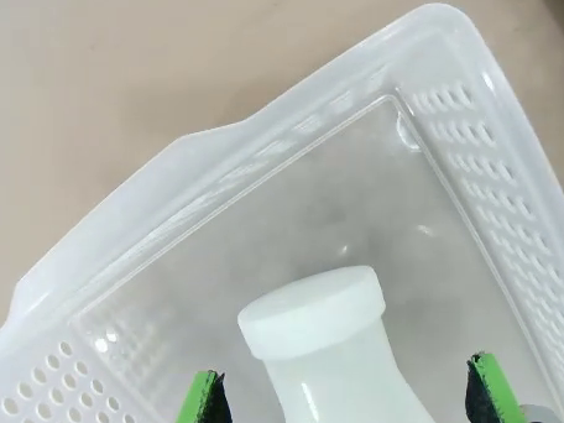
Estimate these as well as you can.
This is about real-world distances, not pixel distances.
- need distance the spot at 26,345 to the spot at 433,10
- Estimated: 19.6cm.
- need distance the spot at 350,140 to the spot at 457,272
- Estimated: 7.2cm.
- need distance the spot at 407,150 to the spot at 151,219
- Estimated: 10.3cm.
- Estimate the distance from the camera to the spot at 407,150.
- Approximately 17.0cm.
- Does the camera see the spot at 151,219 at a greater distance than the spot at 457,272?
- no
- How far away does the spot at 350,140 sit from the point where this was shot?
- 17.2cm from the camera.
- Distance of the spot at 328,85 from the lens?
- That's 9.9cm.
